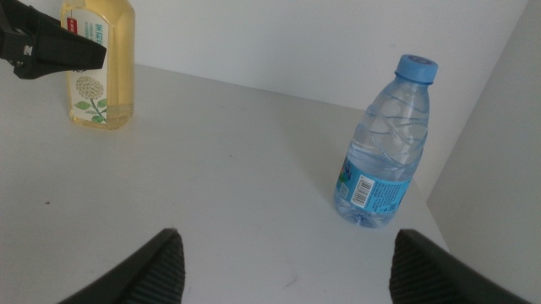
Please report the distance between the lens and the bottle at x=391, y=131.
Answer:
roughly 34.1 cm
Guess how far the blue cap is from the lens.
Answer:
roughly 31.4 cm
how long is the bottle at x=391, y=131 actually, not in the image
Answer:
roughly 17.2 cm
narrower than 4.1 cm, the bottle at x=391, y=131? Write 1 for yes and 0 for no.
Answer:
0
